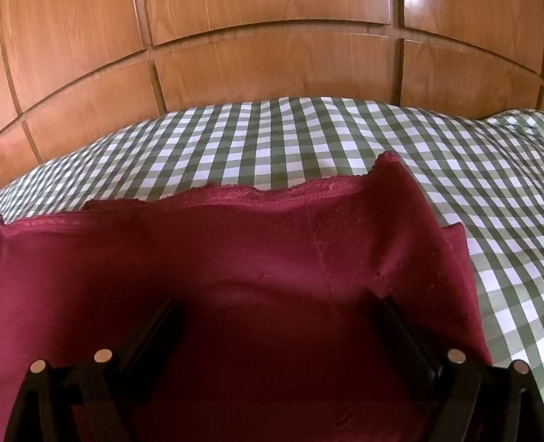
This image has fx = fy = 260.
Farther one, the point at column 237, row 297 or the point at column 238, row 157? Answer in a sentence.
Answer: Of the point at column 237, row 297 and the point at column 238, row 157, the camera is farther from the point at column 238, row 157.
Tell me whether the point at column 82, row 262 is closer to the camera than the point at column 413, row 97. (Y/N)
Answer: Y
What's the depth to the point at column 449, row 146? Answer in a sentence.
Answer: The estimated depth of the point at column 449, row 146 from the camera is 0.253 meters.
